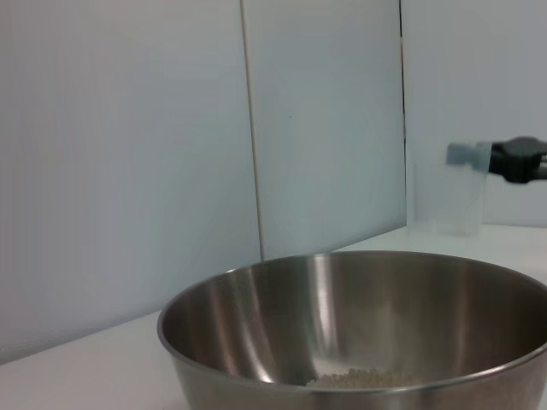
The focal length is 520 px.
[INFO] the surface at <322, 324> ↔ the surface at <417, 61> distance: 643mm.
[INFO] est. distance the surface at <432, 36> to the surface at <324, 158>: 293mm.
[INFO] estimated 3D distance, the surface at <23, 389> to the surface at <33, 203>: 166mm.
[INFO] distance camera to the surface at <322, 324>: 386mm.
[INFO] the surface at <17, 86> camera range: 471mm.
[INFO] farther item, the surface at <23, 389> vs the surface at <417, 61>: The surface at <417, 61>.
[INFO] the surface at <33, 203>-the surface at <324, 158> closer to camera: The surface at <33, 203>.
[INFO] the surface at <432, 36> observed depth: 864mm.
